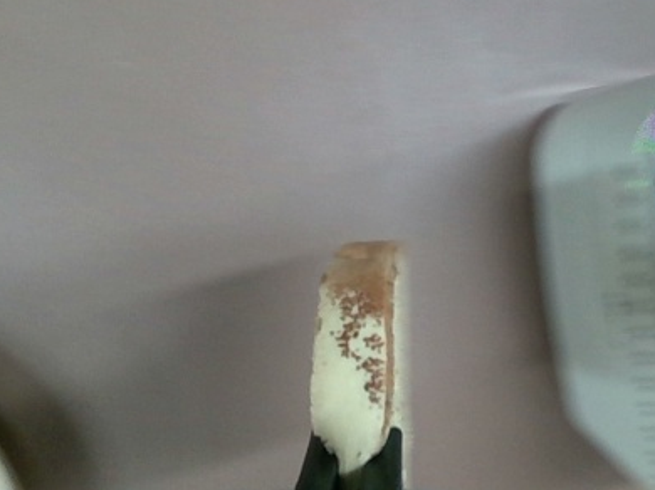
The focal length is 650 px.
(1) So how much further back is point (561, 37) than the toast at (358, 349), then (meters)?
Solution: 0.284 meters
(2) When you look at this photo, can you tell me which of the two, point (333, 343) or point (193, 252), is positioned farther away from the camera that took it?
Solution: point (193, 252)
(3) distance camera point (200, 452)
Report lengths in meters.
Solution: 0.452 meters
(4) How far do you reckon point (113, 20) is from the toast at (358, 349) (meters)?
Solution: 0.352 meters
